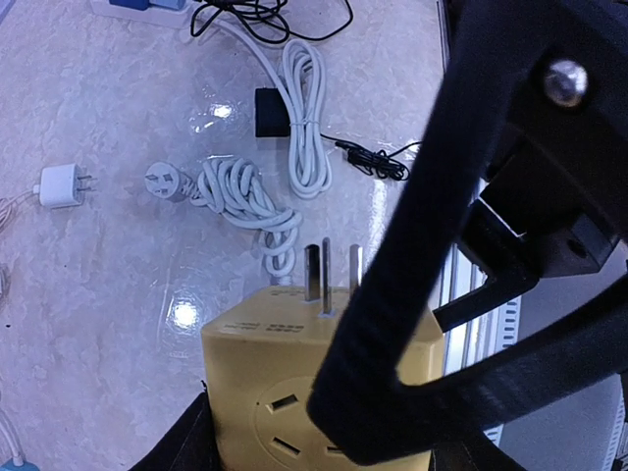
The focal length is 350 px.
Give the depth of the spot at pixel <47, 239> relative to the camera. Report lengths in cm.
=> 29.8 centimetres
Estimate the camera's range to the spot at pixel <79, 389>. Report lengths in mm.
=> 280 millimetres
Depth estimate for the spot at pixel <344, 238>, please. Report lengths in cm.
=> 36.3 centimetres
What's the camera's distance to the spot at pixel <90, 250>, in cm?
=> 30.7 centimetres
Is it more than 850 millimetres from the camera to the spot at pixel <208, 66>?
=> No
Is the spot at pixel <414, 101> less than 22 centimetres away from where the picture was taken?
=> No
